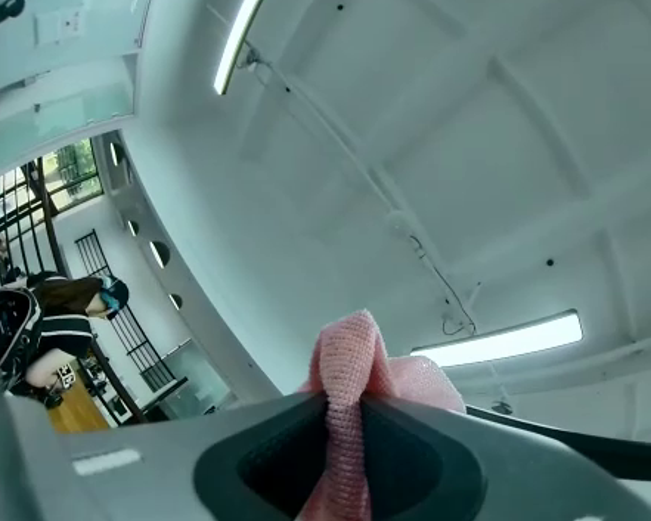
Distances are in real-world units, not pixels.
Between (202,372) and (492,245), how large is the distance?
8.334 m

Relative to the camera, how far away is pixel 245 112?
2687 millimetres

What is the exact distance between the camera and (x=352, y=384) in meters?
0.093

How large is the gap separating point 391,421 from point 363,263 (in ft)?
8.654

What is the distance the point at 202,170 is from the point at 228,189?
17.89 inches

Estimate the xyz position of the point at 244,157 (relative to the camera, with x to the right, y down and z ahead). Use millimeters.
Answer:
(-1186, -1507, 3060)

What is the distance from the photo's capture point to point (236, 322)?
2203mm

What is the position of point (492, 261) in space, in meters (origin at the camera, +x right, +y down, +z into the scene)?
(1.447, -0.013, 1.639)

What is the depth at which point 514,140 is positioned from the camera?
4.051ft

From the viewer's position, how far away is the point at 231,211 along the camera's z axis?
2767mm

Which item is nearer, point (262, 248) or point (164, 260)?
point (262, 248)

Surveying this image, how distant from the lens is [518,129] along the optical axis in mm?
1180

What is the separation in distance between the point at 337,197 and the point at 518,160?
1816mm

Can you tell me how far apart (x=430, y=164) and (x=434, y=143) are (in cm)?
18.1

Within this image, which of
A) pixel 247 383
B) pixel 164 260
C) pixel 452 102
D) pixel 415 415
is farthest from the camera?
pixel 247 383

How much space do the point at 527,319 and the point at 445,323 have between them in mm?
833

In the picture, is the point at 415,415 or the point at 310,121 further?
the point at 310,121

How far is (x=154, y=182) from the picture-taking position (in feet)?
7.607

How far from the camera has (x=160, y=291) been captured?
6.557 metres

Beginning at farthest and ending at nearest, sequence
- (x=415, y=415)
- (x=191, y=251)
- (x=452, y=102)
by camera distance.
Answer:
(x=191, y=251)
(x=452, y=102)
(x=415, y=415)

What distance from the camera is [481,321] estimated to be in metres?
1.851

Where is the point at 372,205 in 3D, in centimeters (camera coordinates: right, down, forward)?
(48.9, -58.0, 228.4)

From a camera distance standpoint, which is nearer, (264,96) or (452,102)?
(452,102)
